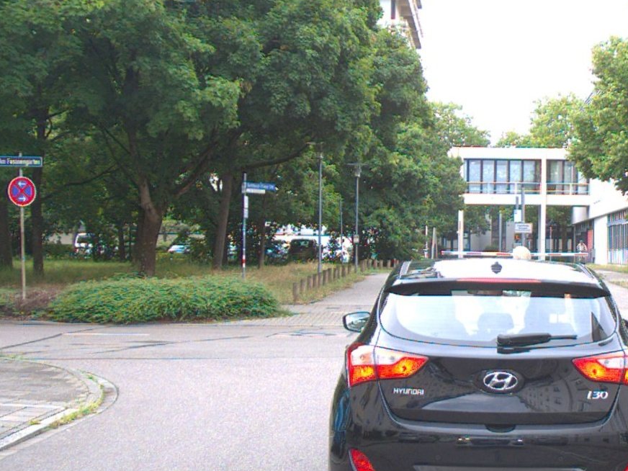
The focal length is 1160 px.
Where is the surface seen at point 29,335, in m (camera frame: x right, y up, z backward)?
(-5.03, -1.70, -21.58)

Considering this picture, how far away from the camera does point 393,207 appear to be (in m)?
59.4

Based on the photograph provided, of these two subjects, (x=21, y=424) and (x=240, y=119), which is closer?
(x=21, y=424)

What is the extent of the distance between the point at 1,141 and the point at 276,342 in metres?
14.6

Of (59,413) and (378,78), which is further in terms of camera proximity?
(378,78)

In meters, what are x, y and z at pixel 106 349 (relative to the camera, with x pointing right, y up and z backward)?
(-3.25, -1.72, -18.92)

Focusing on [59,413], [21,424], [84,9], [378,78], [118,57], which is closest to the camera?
[21,424]

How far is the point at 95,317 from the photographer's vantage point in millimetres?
25384

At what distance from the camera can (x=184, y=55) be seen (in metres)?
28.6

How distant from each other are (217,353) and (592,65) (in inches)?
1516

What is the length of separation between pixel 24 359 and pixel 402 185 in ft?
142

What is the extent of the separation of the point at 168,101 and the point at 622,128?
84.8ft

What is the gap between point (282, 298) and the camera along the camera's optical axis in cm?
3151

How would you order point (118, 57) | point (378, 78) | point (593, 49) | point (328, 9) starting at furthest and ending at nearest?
point (593, 49) > point (378, 78) > point (118, 57) > point (328, 9)

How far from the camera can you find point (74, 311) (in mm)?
25481

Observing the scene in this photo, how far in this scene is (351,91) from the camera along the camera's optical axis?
31.4 m

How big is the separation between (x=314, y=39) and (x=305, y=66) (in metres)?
0.68

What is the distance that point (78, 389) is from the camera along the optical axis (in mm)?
13895

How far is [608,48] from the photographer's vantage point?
48.7 m

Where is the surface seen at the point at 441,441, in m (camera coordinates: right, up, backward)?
(0.61, -0.95, -5.56)

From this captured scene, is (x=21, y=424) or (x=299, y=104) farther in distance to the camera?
(x=299, y=104)

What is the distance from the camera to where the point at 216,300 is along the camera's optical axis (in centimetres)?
2590

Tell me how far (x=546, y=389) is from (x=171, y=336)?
1628cm
